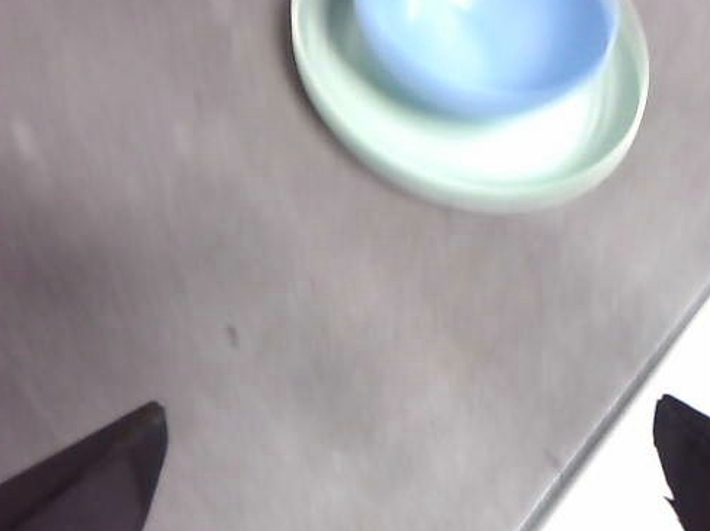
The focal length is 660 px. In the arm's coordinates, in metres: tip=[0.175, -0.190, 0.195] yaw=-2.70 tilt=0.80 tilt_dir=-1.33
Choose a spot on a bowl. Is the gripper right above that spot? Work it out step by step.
Bowl: at (488, 0)
Spot straight below the gripper: (335, 496)
Error right in the image ≈ 0.075 m
Error up in the image ≈ 0.269 m
Image right, in the arm's axes = (cos(yaw), sin(yaw)) = (cos(-2.70), sin(-2.70)) = (-0.904, -0.427)
Image up, in the arm's axes = (-sin(yaw), cos(yaw)) = (0.427, -0.904)
Move = error right × image right + error up × image up = 0.075 × (-0.904, -0.427) + 0.269 × (0.427, -0.904) = (0.047, -0.275) m
Goal = tip + move = (0.175, -0.190) + (0.047, -0.275) = (0.222, -0.465) m
Length of the move = √(0.047² + (-0.275)²) = 0.279 m
Lined up (within 0.02 m)? 0.279 ≥ 0.02, so no
